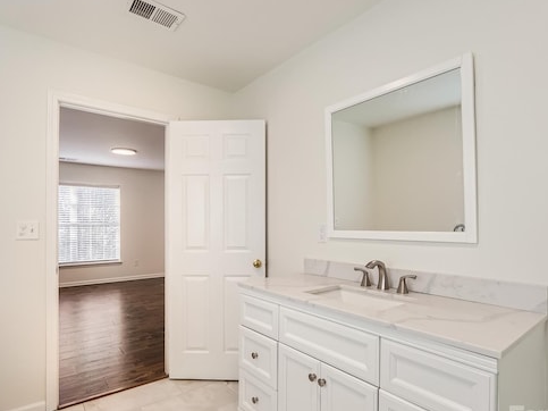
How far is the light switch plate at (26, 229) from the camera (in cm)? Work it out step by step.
Endpoints: (16, 230), (39, 230)
Real span ≈ 14.6 cm
Apparent span = 39 - 16 = 23 px
Focal length ≈ 310 px
Distance = focal length · real span / apparent span = 310 · 14.6 / 23 = 196.8 cm
